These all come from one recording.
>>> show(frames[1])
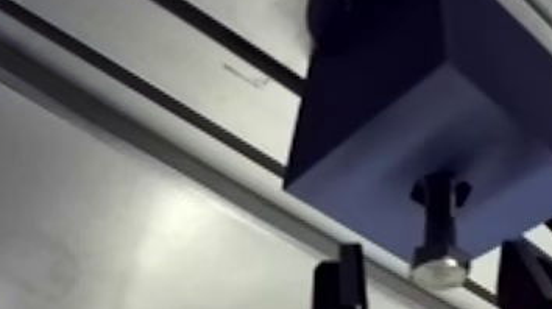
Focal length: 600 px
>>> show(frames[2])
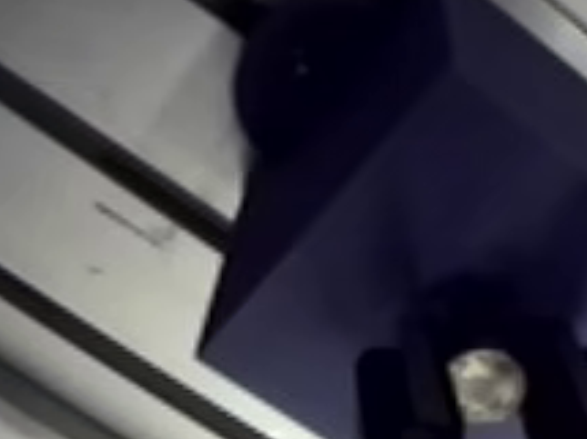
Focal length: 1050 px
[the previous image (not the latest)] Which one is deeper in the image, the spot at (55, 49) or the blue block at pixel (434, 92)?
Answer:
spot at (55, 49)
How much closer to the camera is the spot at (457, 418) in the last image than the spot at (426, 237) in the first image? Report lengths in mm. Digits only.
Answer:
28
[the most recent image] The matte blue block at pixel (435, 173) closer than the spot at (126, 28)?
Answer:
yes
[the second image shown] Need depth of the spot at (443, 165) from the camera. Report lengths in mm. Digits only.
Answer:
172
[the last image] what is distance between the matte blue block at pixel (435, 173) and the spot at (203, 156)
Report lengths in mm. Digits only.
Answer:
92
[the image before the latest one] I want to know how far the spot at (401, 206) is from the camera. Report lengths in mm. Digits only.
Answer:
195
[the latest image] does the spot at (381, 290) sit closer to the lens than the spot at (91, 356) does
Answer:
yes
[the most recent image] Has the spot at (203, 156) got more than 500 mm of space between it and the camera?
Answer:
no
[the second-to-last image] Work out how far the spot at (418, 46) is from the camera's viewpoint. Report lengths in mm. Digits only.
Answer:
170
